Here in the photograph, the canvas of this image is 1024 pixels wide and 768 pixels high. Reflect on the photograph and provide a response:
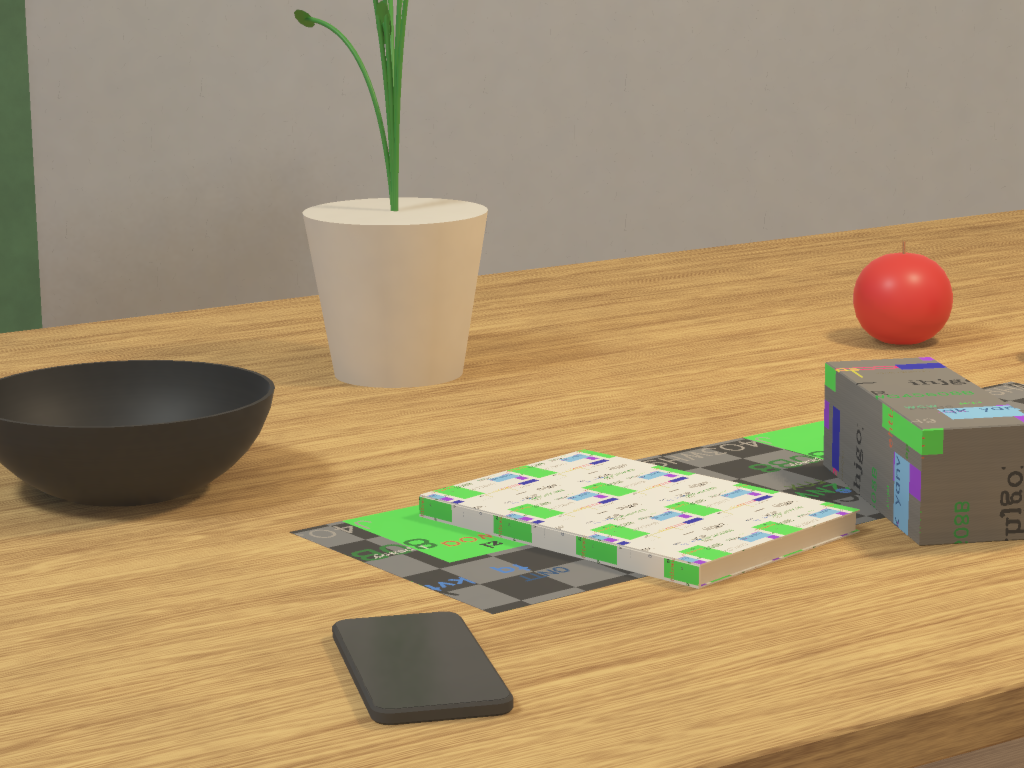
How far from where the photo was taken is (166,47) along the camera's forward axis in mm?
4302

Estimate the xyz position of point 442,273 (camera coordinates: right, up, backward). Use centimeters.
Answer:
(-5.3, 8.4, -184.5)

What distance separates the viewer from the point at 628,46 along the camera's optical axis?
432.0 centimetres

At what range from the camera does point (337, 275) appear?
184.9 cm

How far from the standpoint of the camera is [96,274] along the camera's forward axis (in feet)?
14.40

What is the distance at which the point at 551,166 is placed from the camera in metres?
4.36

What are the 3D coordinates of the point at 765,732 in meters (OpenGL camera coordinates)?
(0.120, -0.164, -1.138)

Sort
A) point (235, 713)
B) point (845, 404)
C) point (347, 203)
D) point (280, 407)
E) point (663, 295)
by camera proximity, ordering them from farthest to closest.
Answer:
point (663, 295) > point (347, 203) > point (280, 407) > point (845, 404) > point (235, 713)

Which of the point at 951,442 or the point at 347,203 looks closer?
the point at 951,442

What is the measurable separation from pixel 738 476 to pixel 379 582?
0.32m

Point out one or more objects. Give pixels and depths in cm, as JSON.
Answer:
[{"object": "phone", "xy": [420, 668], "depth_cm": 120.7}, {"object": "book", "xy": [641, 516], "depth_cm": 145.2}]

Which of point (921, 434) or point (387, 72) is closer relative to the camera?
point (921, 434)

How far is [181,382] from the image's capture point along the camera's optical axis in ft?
5.43

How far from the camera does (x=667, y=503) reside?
1.48 m

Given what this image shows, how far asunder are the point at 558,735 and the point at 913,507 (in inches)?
15.13

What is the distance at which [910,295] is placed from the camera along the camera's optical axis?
1964mm

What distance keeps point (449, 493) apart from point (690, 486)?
152mm

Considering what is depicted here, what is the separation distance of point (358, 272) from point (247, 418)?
334 mm
